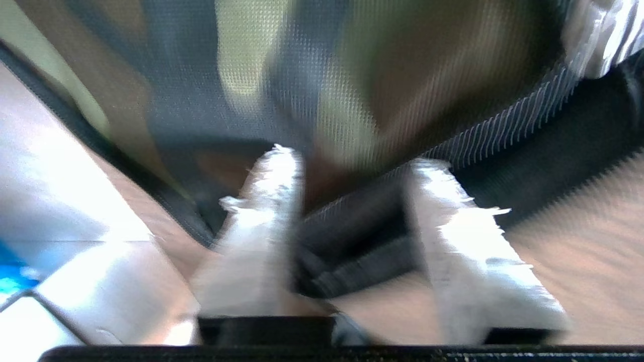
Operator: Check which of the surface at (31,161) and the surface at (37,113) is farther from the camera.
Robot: The surface at (31,161).
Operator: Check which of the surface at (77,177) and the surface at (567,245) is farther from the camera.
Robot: The surface at (77,177).
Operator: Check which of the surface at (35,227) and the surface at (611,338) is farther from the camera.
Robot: The surface at (35,227).
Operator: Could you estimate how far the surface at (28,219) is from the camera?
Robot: Approximately 0.999 m.
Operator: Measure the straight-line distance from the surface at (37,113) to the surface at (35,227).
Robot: Approximately 0.628 m.
